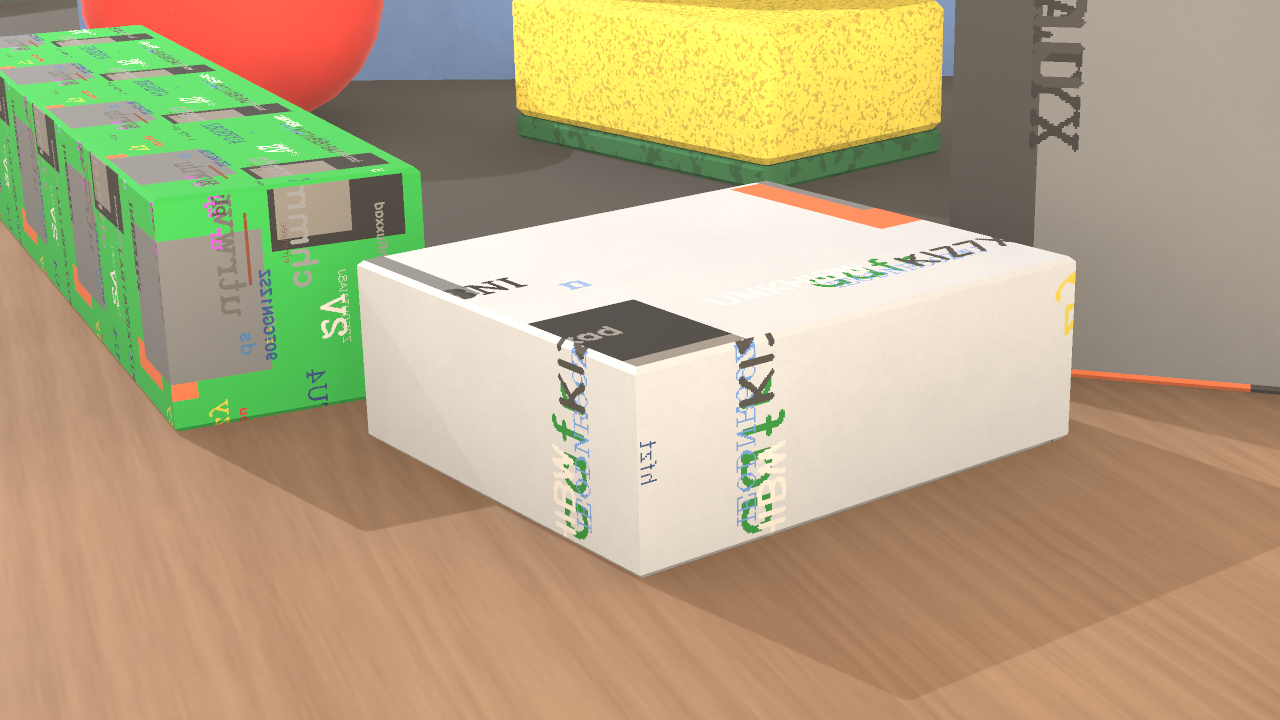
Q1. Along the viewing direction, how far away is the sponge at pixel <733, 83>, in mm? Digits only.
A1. 459

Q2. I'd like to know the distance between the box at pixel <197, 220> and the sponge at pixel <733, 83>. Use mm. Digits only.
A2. 184

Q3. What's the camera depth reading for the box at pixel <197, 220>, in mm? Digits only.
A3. 305

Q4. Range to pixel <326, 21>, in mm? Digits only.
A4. 520

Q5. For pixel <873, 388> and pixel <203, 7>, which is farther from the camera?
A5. pixel <203, 7>

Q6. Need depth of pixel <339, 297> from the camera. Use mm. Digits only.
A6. 319

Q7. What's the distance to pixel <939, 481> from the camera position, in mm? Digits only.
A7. 286

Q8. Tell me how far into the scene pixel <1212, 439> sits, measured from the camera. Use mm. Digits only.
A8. 300

